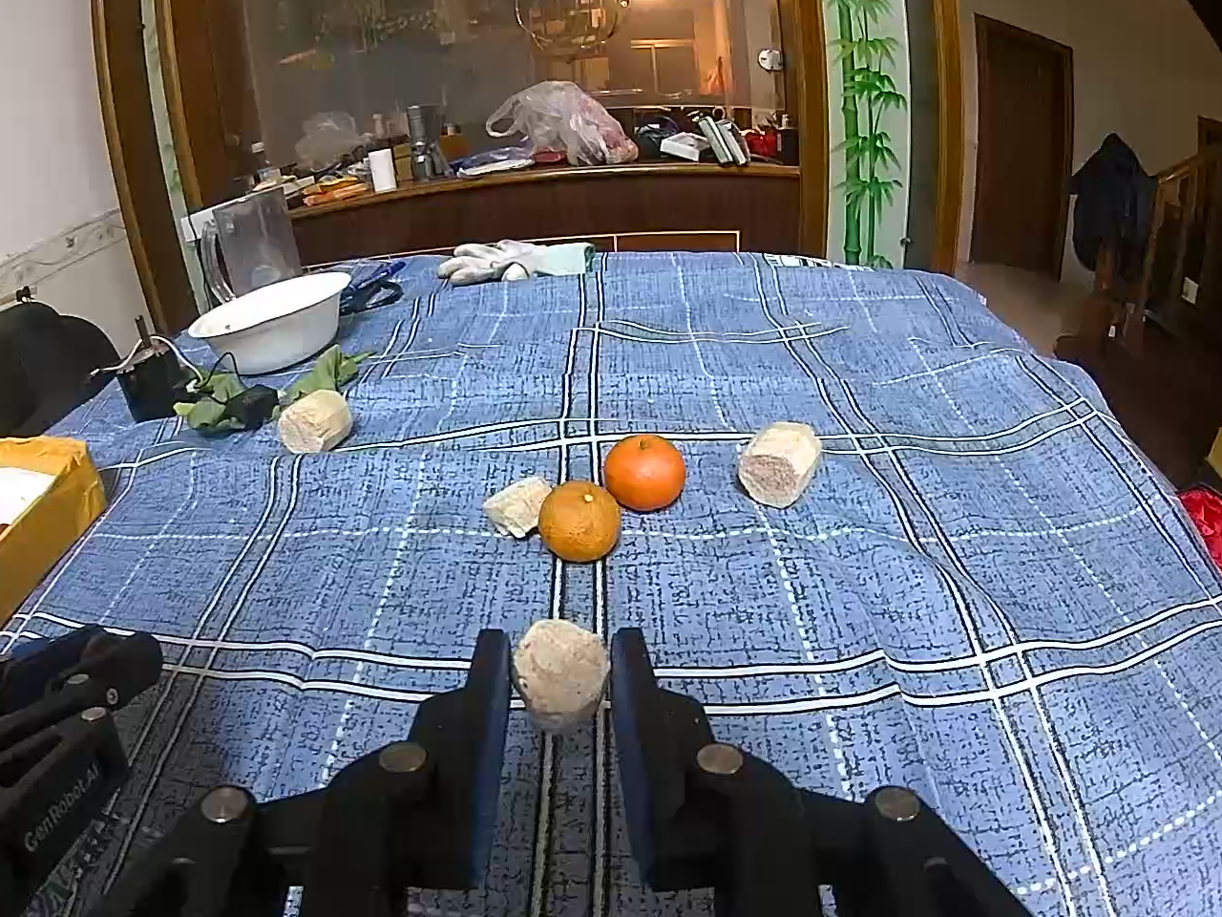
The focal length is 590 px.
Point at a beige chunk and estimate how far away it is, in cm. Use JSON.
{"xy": [560, 673], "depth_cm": 11.6}
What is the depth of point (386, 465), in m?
0.29
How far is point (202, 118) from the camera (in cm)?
91.6
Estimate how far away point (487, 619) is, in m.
0.21
